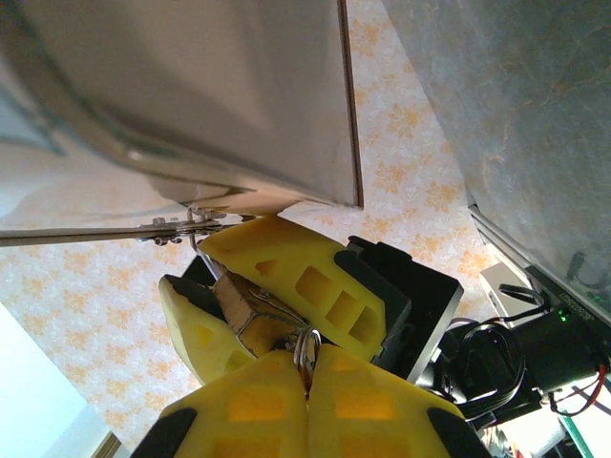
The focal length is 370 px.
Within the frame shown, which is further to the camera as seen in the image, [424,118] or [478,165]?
[424,118]

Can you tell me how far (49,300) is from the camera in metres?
0.763

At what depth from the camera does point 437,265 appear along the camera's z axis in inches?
26.11

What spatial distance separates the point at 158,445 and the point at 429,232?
63.5cm

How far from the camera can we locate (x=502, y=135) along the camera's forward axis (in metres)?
0.313

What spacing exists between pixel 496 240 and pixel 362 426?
0.542 metres

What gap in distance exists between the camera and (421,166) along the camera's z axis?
2.011 ft

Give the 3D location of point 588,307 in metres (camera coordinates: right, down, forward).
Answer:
(0.244, 0.071, 0.322)

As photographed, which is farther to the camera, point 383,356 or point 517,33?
point 517,33

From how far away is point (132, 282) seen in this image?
734 millimetres

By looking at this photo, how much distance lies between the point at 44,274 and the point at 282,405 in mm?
863

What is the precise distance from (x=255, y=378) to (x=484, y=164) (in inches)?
15.97

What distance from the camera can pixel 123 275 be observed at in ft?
2.397

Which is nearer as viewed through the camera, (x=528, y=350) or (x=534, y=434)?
(x=528, y=350)

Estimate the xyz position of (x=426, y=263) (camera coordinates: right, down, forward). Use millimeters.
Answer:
(208, 68, 664)

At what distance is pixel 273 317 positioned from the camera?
9.0 centimetres

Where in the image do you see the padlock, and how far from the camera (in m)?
[250,316], 0.089 m

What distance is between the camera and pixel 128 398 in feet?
2.704
